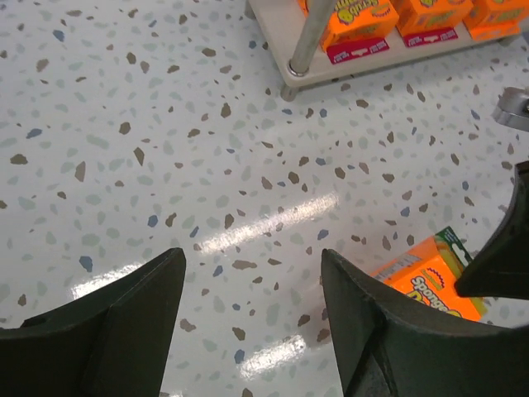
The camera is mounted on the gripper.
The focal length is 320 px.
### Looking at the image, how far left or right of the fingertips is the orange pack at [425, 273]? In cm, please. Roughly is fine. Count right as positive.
+15

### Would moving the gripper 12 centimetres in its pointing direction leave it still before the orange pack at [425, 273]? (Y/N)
N

